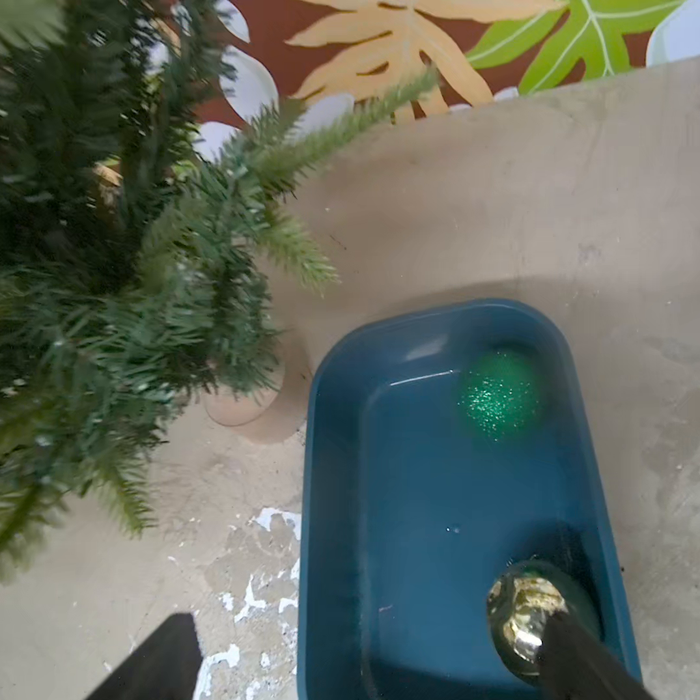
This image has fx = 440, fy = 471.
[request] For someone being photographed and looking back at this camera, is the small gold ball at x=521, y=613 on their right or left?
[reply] Left.
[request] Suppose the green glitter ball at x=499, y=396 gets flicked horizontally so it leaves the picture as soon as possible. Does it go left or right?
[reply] Right.
